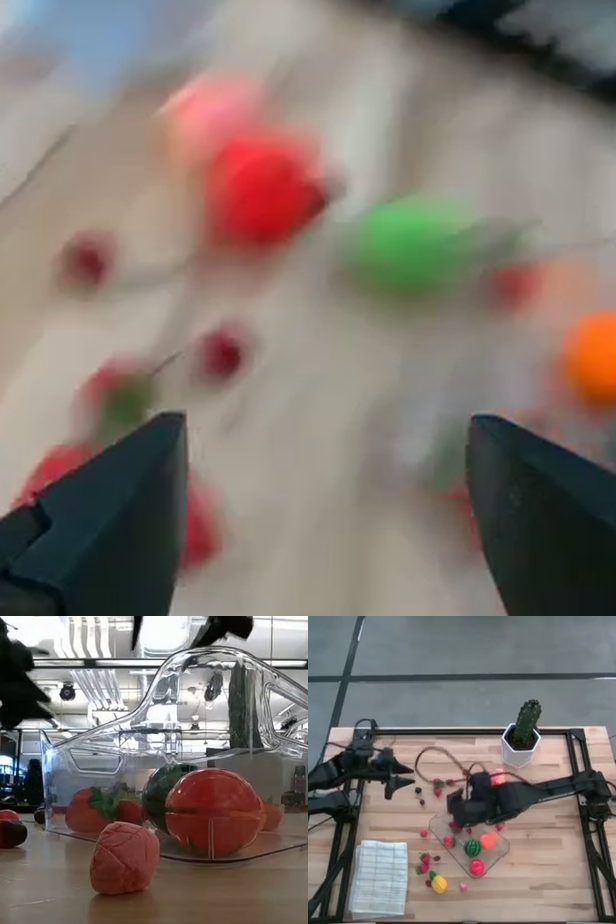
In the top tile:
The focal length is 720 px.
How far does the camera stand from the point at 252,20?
0.575 m

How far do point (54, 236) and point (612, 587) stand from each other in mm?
331

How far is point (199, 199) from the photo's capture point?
41.3cm

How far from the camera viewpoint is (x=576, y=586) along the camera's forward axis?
78 millimetres

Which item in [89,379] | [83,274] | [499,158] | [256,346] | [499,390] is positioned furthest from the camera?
[499,158]

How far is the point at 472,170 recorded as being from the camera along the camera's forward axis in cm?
54.2

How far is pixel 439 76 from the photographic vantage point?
62.8 cm

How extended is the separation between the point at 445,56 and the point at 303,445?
0.453 m

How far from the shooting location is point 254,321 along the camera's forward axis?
36.8cm

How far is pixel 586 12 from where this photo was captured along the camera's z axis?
31.20 inches

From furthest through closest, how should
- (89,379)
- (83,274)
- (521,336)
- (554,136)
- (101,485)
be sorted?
(554,136)
(521,336)
(83,274)
(89,379)
(101,485)

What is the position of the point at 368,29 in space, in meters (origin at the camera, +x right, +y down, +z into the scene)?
(0.051, -0.244, 0.639)

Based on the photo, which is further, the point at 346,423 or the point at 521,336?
the point at 521,336

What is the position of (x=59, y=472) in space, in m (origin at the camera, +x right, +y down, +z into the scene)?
(-0.088, 0.058, 0.249)

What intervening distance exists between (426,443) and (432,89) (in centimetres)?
35.3

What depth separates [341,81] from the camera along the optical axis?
56.3 centimetres

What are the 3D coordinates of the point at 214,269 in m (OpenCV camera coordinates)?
(-0.050, -0.020, 0.380)

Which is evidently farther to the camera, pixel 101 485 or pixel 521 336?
pixel 521 336

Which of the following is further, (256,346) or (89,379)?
(256,346)

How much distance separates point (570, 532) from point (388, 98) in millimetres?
527

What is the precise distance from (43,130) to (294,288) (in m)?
0.170

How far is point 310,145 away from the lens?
489 millimetres

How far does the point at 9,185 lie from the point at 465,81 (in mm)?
421
